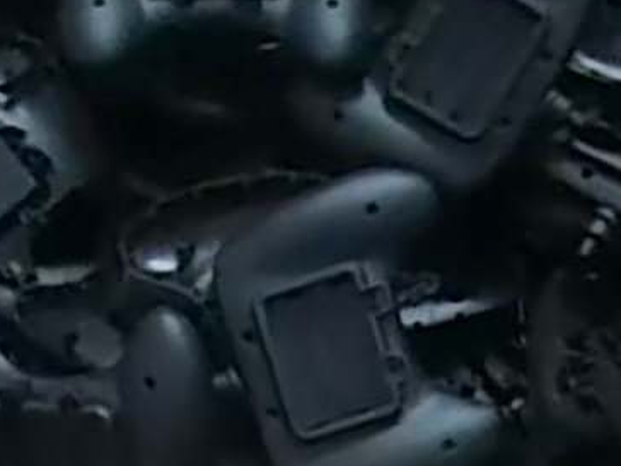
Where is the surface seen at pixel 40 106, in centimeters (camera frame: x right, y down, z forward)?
(-11.6, -5.4, 57.9)

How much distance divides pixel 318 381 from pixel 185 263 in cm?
7.9

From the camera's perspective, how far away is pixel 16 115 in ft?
1.899

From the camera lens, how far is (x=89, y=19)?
0.543 metres

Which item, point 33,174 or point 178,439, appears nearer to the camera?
point 178,439

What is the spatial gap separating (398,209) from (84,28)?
0.481 ft

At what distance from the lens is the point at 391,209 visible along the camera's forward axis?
1.670ft

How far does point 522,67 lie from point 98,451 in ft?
0.734

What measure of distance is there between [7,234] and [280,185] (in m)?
0.118

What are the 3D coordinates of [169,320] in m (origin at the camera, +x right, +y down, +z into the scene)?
(-0.051, 0.032, 0.492)

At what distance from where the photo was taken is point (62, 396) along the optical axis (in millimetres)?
500

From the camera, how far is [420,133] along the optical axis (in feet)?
1.812

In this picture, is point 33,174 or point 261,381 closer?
point 261,381

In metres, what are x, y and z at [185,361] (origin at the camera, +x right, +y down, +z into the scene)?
(-0.045, 0.046, 0.488)

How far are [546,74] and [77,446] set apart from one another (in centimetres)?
23.3

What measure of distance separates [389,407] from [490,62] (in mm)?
148

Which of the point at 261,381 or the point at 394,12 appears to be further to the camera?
the point at 394,12

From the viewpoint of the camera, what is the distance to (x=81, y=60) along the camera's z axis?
547 millimetres

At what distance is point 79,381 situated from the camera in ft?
1.658

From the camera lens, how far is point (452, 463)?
19.83 inches

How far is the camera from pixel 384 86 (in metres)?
0.549
